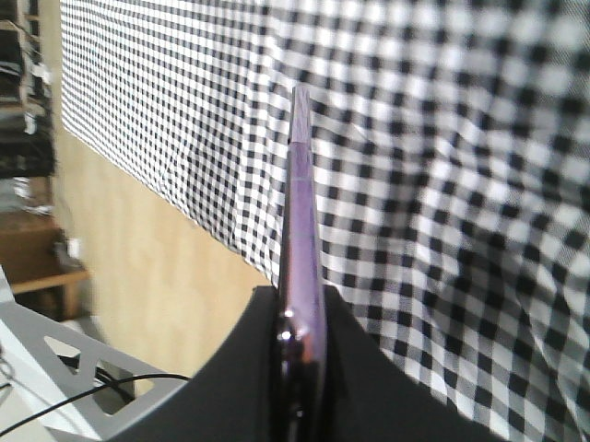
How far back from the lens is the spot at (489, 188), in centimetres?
27.6 centimetres

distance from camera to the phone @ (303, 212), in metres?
0.130 metres

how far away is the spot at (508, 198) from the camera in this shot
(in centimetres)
26.9 centimetres

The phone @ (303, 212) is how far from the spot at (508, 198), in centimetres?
18.3 centimetres

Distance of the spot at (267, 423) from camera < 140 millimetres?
yes

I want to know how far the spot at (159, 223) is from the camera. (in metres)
2.046 metres

